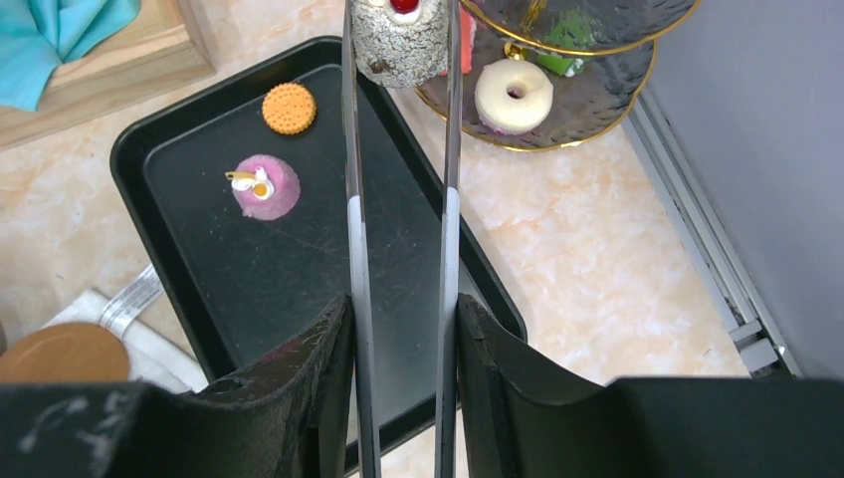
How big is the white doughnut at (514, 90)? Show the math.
Real span ≈ 6.8 cm
Edges: (474, 92), (551, 102)
Span in the image = √((551 − 474)² + (102 − 92)²) = 78 px
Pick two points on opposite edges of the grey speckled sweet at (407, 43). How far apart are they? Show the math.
Real span ≈ 3.8 cm
Edges: (354, 43), (447, 43)
Span in the image = 447 − 354 = 93 px
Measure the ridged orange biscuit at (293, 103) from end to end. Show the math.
Real span ≈ 4.7 cm
Edges: (270, 127), (307, 90)
Span in the image = √((307 − 270)² + (127 − 90)²) = 52 px
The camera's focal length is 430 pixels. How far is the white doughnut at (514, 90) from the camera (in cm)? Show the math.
Distance from the camera = focal length × real span ÷ span in the image = 430 × 6.8 ÷ 78 = 37.5 cm
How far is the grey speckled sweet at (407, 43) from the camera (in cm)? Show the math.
Distance from the camera = focal length × real span ÷ span in the image = 430 × 3.8 ÷ 93 = 17.6 cm
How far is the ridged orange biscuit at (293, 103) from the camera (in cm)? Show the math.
Distance from the camera = focal length × real span ÷ span in the image = 430 × 4.7 ÷ 52 = 38.9 cm
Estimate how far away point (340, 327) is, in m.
0.110
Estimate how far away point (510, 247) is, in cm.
38.7
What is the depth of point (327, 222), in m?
0.383
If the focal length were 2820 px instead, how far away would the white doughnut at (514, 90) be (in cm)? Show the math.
Distance from the camera = focal length × real span ÷ span in the image = 2820 × 6.8 ÷ 78 = 245.8 cm
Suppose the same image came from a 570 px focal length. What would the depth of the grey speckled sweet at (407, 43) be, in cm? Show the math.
Distance from the camera = focal length × real span ÷ span in the image = 570 × 3.8 ÷ 93 = 23.3 cm
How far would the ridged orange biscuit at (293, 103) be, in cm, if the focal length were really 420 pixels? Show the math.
Distance from the camera = focal length × real span ÷ span in the image = 420 × 4.7 ÷ 52 = 38.0 cm
